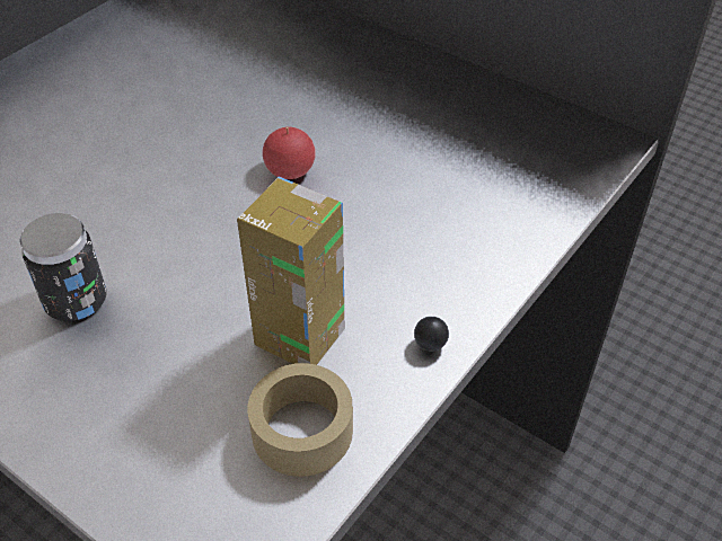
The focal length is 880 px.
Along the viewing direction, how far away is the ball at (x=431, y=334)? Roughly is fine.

About 971 millimetres.

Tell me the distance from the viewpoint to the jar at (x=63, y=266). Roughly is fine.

About 960 millimetres.

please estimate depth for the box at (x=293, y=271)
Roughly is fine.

About 865 millimetres.

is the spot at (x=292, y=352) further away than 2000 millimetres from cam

No.

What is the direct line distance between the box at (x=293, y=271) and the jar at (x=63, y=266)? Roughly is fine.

About 274 millimetres.

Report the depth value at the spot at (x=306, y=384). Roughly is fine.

About 930 millimetres.

